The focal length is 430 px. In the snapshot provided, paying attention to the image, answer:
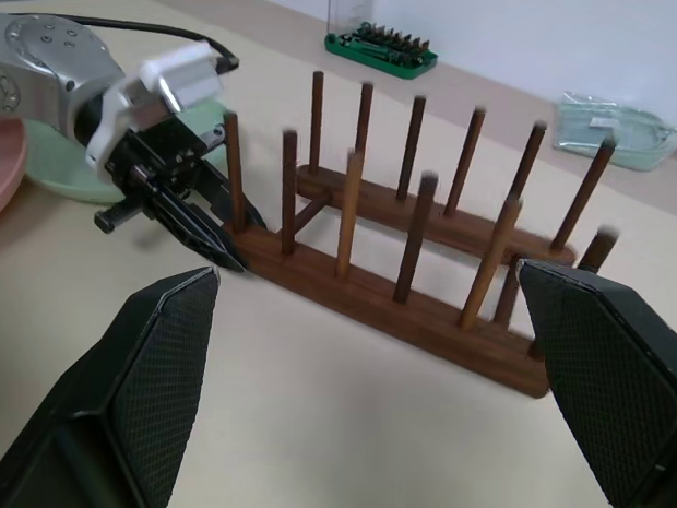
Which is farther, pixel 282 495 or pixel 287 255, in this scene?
pixel 287 255

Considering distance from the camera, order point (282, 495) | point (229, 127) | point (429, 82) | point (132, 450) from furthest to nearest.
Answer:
point (429, 82), point (229, 127), point (282, 495), point (132, 450)

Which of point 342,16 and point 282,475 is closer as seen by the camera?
point 282,475

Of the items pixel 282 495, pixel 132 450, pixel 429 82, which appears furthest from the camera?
pixel 429 82

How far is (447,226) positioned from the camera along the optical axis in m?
0.327

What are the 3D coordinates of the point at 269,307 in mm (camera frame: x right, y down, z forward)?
(-45, 35, 280)

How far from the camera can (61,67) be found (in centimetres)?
25.0

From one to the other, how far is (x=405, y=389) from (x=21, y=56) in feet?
0.964

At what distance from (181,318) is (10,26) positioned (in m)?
0.273

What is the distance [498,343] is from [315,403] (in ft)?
0.361

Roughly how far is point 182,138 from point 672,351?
28.6cm

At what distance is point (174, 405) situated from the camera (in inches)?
2.90

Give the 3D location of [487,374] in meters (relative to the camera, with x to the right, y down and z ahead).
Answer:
(0.089, 0.072, 0.258)

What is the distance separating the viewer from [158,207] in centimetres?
26.9

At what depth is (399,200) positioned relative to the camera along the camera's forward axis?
34.4 cm

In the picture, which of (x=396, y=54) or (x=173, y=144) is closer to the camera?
(x=173, y=144)

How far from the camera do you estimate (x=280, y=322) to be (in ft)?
0.893

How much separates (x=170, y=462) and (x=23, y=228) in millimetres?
303

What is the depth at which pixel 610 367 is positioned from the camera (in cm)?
7.1

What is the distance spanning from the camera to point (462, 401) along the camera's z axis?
25.1 centimetres

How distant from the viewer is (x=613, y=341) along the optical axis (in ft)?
0.230

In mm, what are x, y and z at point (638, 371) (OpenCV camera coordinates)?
(45, 18, 65)

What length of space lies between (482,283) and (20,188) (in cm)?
34.4
